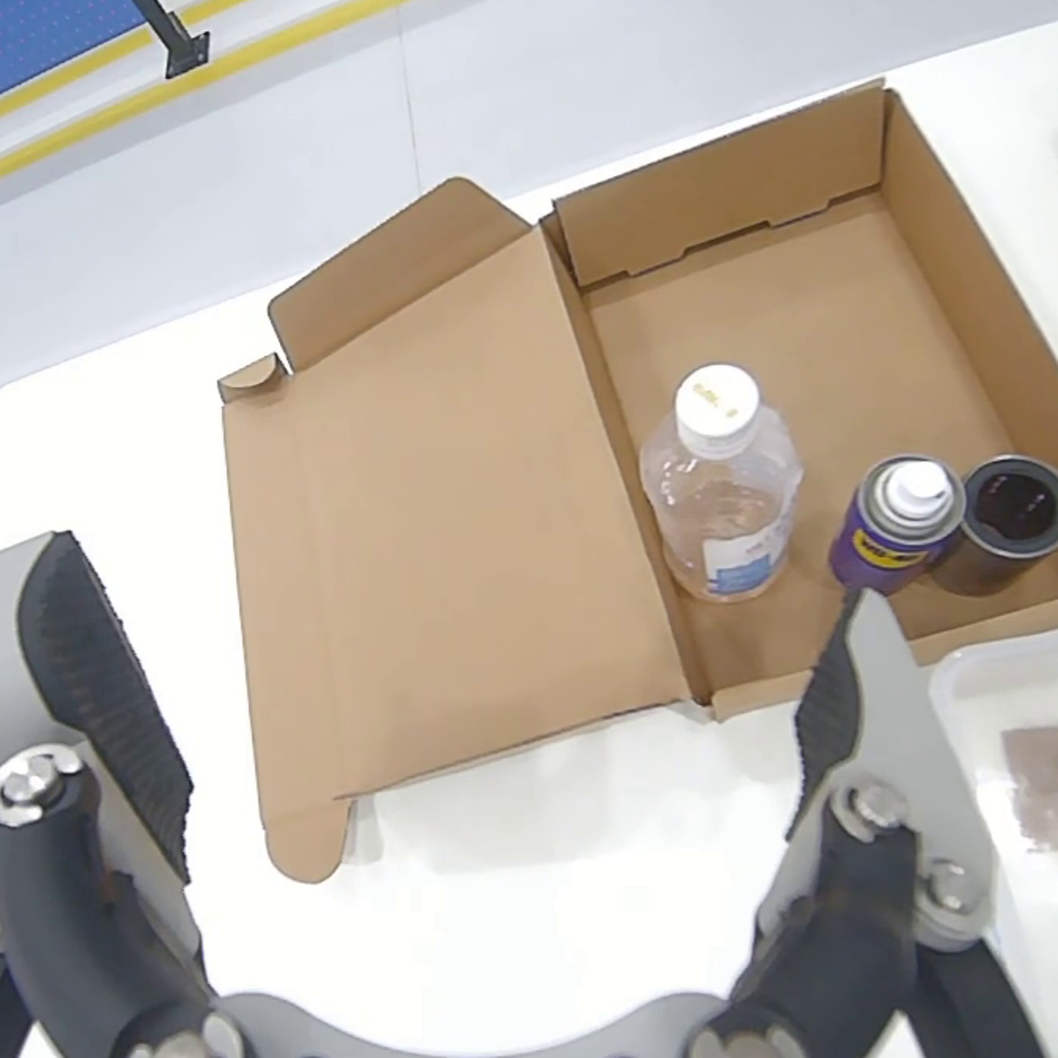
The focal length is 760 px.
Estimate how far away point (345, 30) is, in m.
1.93
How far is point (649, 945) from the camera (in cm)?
39.6
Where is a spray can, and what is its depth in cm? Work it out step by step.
Pixel: (907, 504)
Edge pixels: (851, 506), (946, 547)
Apparent size = sqrt((946 - 851)**2 + (547 - 506)**2) = 103 px
Physical size ~ 4.3 cm
Distance = focal length * physical size / apparent size = 760 * 4.3 / 103 = 31.7 cm
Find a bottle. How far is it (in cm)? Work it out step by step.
Pixel: (718, 469)
Edge pixels: (652, 506), (796, 460)
Apparent size = sqrt((796 - 652)**2 + (506 - 460)**2) = 151 px
Physical size ~ 6.2 cm
Distance = focal length * physical size / apparent size = 760 * 6.2 / 151 = 31.2 cm
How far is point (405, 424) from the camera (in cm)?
48.5
